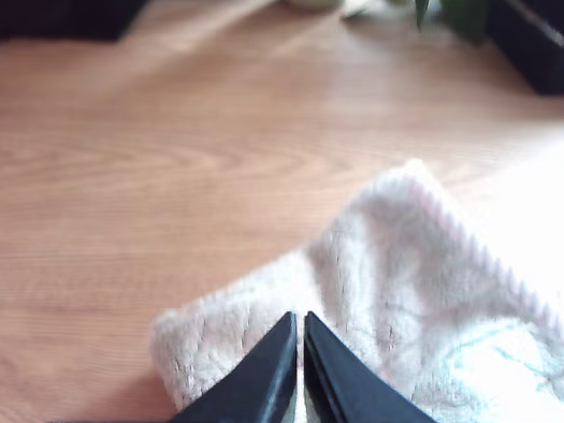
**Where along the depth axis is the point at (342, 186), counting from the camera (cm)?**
27.1 centimeters

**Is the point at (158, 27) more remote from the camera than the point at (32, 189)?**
Yes

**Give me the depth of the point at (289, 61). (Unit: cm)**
37.4 centimeters

